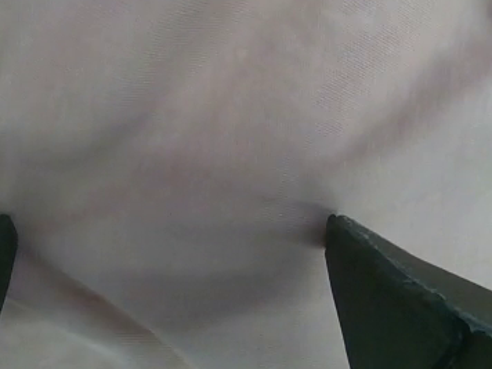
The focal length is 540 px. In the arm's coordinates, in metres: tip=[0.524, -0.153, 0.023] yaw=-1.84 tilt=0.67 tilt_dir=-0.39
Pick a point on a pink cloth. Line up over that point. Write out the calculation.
Pink cloth: pixel (235, 22)
Where the gripper would land: (167, 227)
Offset right in the image ≈ 0.017 m
Offset up in the image ≈ 0.055 m
Image right, in the arm's axes = (cos(yaw), sin(yaw)) = (cos(-1.84), sin(-1.84)) = (-0.266, -0.964)
Image up, in the arm's axes = (-sin(yaw), cos(yaw)) = (0.964, -0.266)
Move = offset right * image right + offset up * image up = 0.017 * (-0.266, -0.964) + 0.055 * (0.964, -0.266) = (0.048, -0.031) m
Target = tip + move = (0.524, -0.153) + (0.048, -0.031) = (0.572, -0.184) m
Length of the move = sqrt(0.048^2 + (-0.031)^2) = 0.057 m
Lined up before the move (within 0.02 m)? 0.057 >= 0.02, so no
